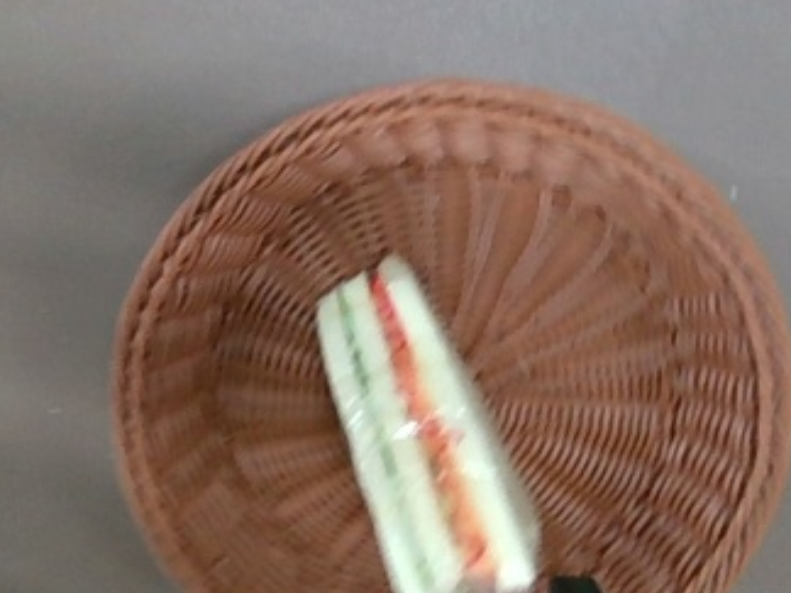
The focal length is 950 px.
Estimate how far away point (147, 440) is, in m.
0.424
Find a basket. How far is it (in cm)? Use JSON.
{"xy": [218, 420], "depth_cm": 45.9}
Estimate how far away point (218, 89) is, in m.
0.431
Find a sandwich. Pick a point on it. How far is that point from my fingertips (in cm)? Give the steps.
Where the fingertips would meet: pixel (276, 589), depth ≈ 16.3 cm
Sandwich: pixel (423, 450), depth ≈ 37.0 cm
Forward = object depth − fingertip depth = 37.0 − 16.3 = 20.7 cm
Right of the fingertips ≈ 4.2 cm
Down from the fingertips ≈ 1.2 cm
Straight-line distance = √(forward² + right² + down²) = √(20.7² + 4.2² + 1.2²) = 21.2 cm
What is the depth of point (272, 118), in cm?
43.3
